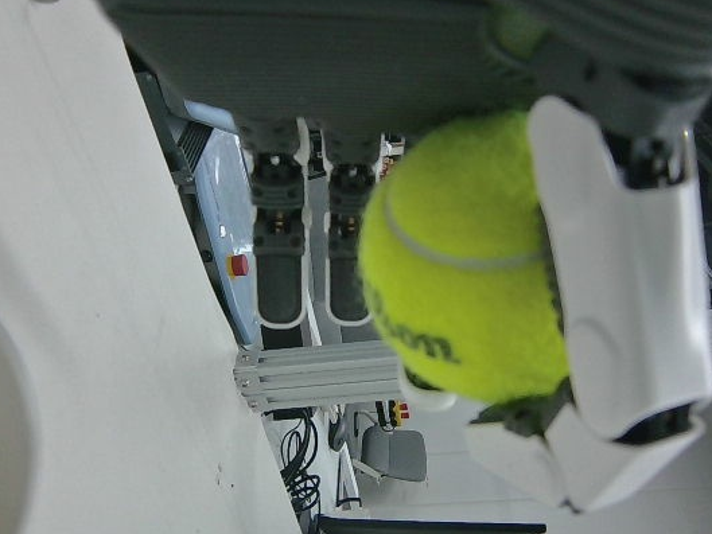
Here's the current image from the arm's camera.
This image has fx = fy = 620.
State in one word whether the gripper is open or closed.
Closed
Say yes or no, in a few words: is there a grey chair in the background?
Yes, there is.
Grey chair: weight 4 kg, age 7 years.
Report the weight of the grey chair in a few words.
4 kg
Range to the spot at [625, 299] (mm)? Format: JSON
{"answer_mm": 75}
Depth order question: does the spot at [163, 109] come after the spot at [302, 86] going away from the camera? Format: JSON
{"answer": true}
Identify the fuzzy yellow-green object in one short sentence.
It is a tennis ball.
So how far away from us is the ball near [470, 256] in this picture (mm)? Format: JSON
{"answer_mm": 99}
